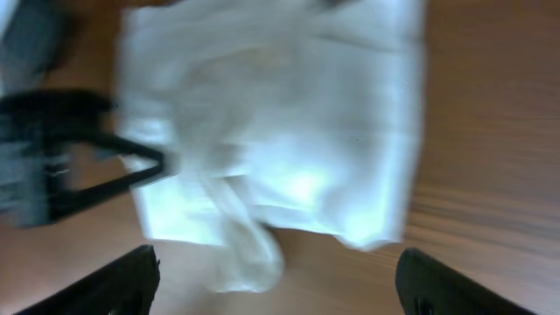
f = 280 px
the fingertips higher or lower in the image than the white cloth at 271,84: Lower.
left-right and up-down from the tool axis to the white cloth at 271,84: Left 0.005 meters, then up 0.032 meters.
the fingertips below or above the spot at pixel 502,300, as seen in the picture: Above.
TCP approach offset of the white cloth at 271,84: 0.145 meters.
